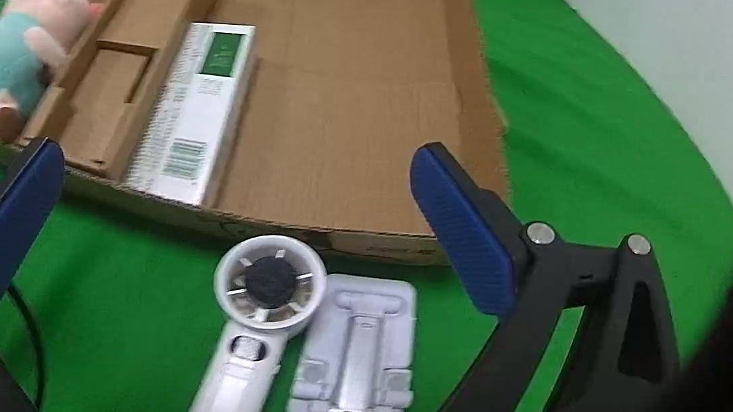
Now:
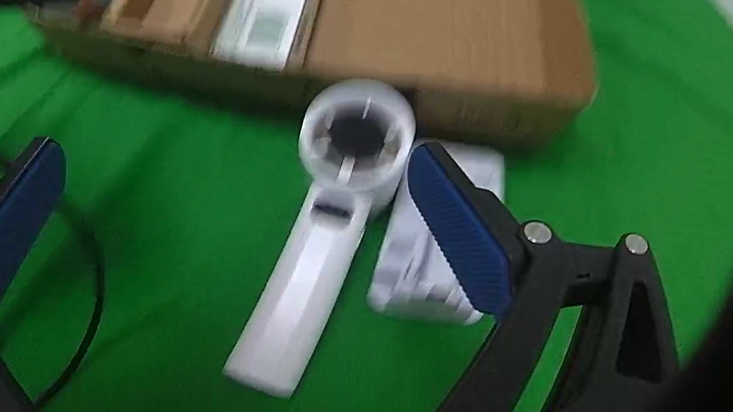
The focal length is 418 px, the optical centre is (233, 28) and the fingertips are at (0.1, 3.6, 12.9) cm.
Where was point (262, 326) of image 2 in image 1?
out of view
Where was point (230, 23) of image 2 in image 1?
[148, 147]
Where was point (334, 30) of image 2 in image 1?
[252, 160]
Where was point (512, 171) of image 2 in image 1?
[426, 295]
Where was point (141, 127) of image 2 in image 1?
[63, 241]
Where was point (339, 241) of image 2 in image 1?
[256, 374]
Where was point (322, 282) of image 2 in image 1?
[241, 409]
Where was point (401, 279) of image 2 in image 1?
[316, 400]
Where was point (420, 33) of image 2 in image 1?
[337, 160]
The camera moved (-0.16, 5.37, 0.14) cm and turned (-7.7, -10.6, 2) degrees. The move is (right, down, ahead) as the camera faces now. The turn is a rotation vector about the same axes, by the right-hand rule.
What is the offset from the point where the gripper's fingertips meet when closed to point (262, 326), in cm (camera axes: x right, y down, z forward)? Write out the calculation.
Same point in image 1: out of view, so can't triangulate
Depth by eye ≈ 15.5 cm
Right of the camera ≈ 1.3 cm
Down from the camera ≈ 13.6 cm
From the fingertips = (right, down, depth) - fingertips = (1.3, 13.6, 15.5) - (0.1, 3.6, 12.9) = (1.2, 10.0, 2.6) cm
Is that point where the fingertips would close? no
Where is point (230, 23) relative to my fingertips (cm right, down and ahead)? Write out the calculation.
Same point in image 1: (148, 147)
Lens distortion: too large to triangulate
Depth by eye ≈ 31.7 cm
Right of the camera = (x - centre x) * depth / focal length = (230 - 233) * 31.7 / 418 = -0.2 cm
Down from the camera = (y - centre y) * depth / focal length = (23 - 28) * 31.7 / 418 = -0.4 cm
From the fingertips = (right, down, depth) - fingertips = (-0.2, -0.4, 31.7) - (0.1, 3.6, 12.9) = (-0.3, -4.0, 18.8) cm
Is that point where the fingertips would close? no
